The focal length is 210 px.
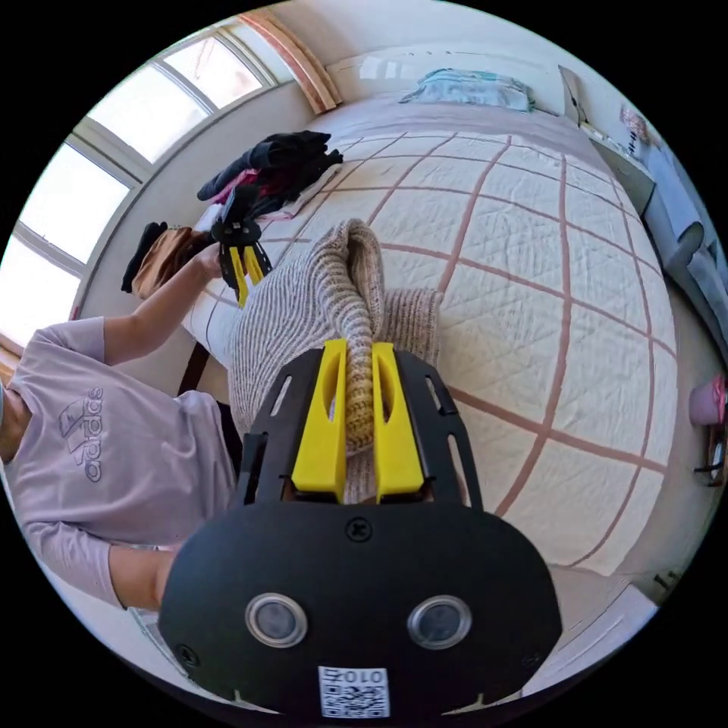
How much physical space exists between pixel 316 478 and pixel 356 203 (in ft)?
1.723

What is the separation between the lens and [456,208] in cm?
29.8

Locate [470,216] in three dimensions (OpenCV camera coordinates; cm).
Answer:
(18.8, -27.1, 28.4)

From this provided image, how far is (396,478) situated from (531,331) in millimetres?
264

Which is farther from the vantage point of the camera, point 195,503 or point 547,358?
point 195,503

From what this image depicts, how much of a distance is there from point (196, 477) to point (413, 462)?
0.467 metres

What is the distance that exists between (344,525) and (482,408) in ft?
0.721

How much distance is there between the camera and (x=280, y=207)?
0.449 meters

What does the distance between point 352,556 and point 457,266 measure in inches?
13.24

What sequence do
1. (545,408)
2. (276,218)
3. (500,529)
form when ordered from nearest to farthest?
(500,529) < (545,408) < (276,218)

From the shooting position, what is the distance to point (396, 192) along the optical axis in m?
0.359

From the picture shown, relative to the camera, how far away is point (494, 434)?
0.202 metres

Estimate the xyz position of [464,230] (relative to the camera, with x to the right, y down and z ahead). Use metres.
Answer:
(0.167, -0.232, 0.282)

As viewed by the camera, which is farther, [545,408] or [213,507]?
[213,507]

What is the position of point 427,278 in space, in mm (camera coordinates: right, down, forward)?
(90, -131, 276)

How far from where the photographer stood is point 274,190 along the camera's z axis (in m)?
0.391

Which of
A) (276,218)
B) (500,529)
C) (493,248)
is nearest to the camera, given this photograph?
(500,529)

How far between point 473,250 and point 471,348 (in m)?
0.165

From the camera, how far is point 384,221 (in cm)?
34.5

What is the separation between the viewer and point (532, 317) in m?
0.216

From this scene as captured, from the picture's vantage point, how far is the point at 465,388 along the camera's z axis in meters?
0.229

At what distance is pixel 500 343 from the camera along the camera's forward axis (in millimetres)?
225

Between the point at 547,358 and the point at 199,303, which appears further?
the point at 199,303
